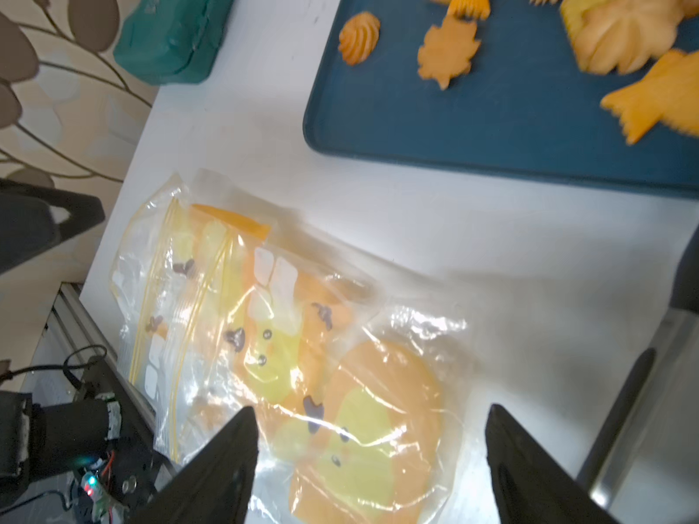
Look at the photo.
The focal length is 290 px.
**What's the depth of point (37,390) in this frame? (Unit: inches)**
19.7 inches or so.

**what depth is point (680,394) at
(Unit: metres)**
Approximately 0.124 metres.

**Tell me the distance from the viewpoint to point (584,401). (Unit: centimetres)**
Point (584,401) sits about 14.1 centimetres away.

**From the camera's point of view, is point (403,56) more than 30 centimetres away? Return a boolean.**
False

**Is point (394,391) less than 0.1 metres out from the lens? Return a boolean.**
False

